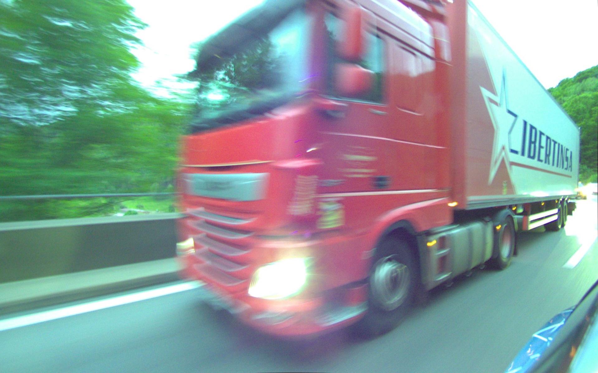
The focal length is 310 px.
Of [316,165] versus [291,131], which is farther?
[291,131]

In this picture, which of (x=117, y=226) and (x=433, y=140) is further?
(x=117, y=226)

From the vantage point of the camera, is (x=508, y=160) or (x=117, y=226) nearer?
(x=117, y=226)

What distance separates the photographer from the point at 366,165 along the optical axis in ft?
9.25

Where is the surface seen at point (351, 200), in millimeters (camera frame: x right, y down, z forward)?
(494, 149, 2720)

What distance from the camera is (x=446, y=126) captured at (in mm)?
3795

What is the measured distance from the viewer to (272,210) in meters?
3.15

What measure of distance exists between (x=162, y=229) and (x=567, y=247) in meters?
8.97

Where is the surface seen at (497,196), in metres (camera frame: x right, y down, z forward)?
(3.29, 0.22, 5.02)

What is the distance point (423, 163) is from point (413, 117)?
20.6 inches

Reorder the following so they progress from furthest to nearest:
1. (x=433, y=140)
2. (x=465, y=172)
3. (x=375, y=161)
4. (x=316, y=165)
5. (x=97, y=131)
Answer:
(x=97, y=131)
(x=465, y=172)
(x=433, y=140)
(x=375, y=161)
(x=316, y=165)

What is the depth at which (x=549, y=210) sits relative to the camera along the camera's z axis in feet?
27.8

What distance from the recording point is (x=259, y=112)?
335cm

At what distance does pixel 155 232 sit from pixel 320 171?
12.4 ft

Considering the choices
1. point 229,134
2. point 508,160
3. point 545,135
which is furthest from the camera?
point 545,135

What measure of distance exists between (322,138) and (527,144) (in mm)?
5782

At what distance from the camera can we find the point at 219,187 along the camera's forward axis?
4.05 metres

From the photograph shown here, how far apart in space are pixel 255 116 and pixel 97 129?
42.9 feet

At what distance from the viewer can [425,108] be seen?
3.53 metres

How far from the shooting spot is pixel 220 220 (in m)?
3.98

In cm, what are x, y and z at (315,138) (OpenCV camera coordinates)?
(18, -37, 266)

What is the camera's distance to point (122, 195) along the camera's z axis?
5.09 m

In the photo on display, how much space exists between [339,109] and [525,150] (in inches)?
226
